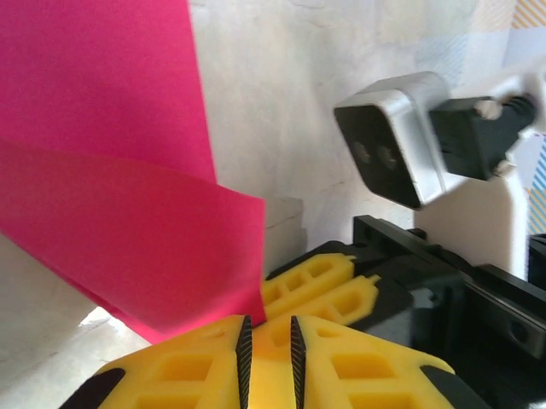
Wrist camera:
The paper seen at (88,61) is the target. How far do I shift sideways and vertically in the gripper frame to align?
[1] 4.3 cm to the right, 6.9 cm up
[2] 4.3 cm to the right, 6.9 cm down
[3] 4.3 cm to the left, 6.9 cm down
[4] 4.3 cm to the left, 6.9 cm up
4
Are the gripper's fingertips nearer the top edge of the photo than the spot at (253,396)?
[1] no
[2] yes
2
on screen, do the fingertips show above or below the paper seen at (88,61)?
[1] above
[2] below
2
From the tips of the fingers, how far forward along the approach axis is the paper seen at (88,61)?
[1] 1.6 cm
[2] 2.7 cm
1
